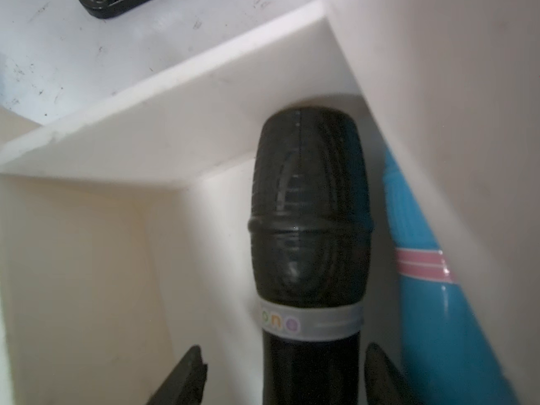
### I'd like the distance from the camera to the point at 195,254.
About 141 mm from the camera.

### How much distance separates the camera from the point at 238,330?
The point at 238,330 sits about 133 mm away.

### What distance separates the point at 107,337 from the camera?
The camera is 101 mm from the point at 107,337.

